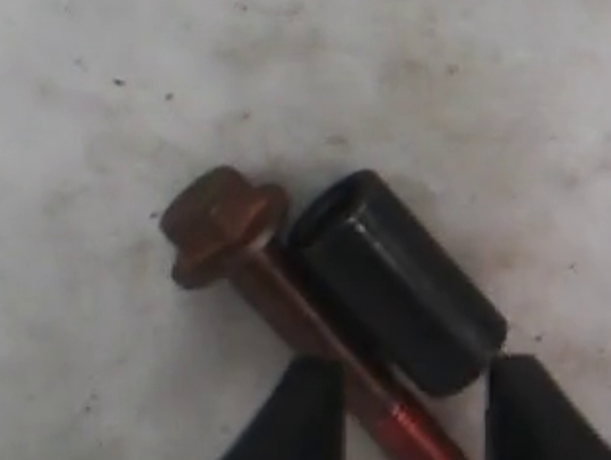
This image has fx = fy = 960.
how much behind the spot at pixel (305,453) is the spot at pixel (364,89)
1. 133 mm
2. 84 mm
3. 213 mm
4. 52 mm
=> 4
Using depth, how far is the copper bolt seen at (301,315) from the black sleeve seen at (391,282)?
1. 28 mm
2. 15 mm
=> 2
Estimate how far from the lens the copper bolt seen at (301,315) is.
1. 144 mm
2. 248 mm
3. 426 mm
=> 1
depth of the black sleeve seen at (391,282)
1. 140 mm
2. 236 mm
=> 1
